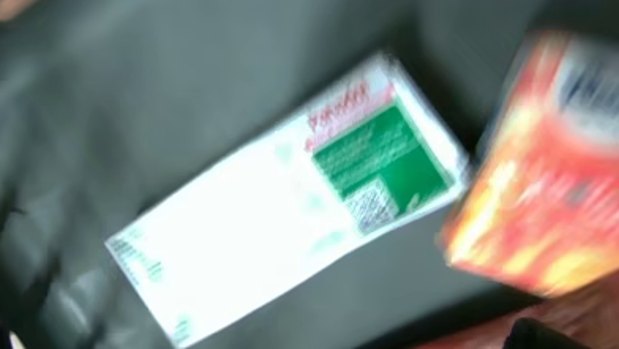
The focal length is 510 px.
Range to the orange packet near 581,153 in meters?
around 0.158m

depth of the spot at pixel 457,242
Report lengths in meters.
around 0.171m

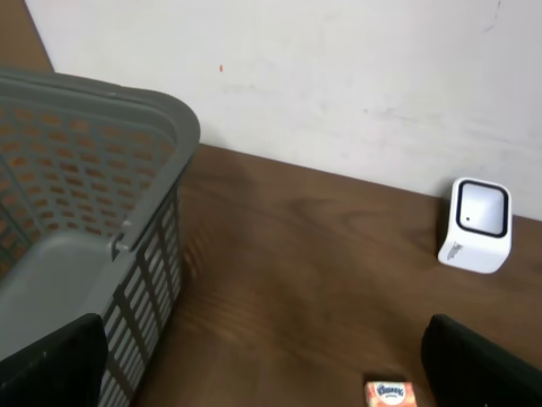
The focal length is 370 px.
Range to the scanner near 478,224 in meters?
around 0.539m

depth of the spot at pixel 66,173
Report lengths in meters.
around 0.455m

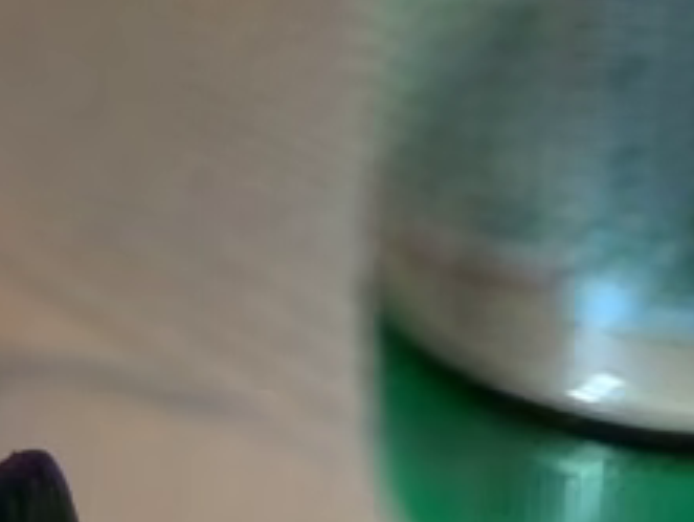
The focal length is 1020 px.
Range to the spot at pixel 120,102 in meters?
around 0.199m

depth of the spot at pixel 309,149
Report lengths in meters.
around 0.176m

